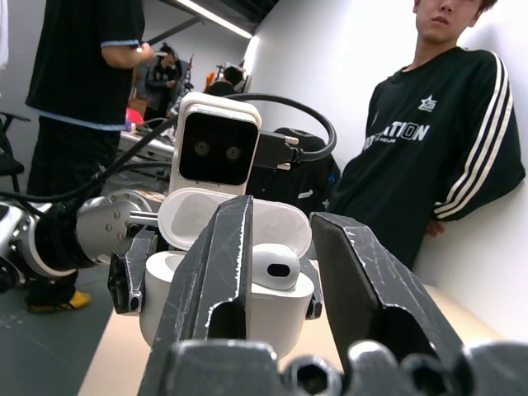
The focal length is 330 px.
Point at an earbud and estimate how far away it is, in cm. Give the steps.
Pixel: (275, 266)
Edge pixels: (275, 289), (276, 244)
Size in the image = sqrt((276 - 275)^2 + (289 - 244)^2) = 45 px
Physical size: about 1.6 cm
Distance = focal length * physical size / size in the image = 330 * 1.6 / 45 = 11.7 cm
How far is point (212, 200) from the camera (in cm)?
16.3
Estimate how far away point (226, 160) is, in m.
0.188
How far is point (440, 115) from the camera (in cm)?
86.1
